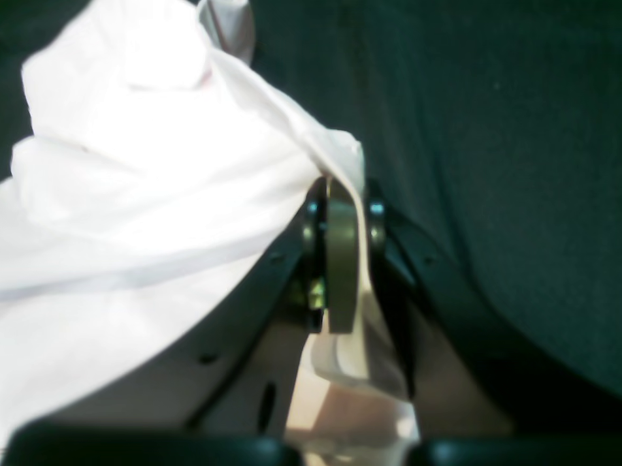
<question>Please report the distance between the lens and pixel (607, 318). I need it in mm.</question>
<answer>145</answer>
<question>So how far away from us is pixel (449, 85) in this picture, in mm?</question>
<answer>175</answer>
<question>What's the camera's distance to pixel (473, 32), in mm?</question>
<answer>176</answer>
<question>Estimate how far from the lens pixel (506, 55) is. I need it in mm.</question>
<answer>170</answer>
<question>Let me know the depth of pixel (400, 173). I need it in mm.</question>
<answer>177</answer>
<question>Compute the depth of pixel (474, 121) in camera coordinates. I need it in mm.</question>
<answer>170</answer>
<question>How much distance lies between pixel (607, 318) and pixel (506, 55), point to point, in mm?</question>
<answer>135</answer>
<question>Tell me how far into the scene pixel (475, 67) sits, measured from the camera. I need it in mm.</question>
<answer>173</answer>
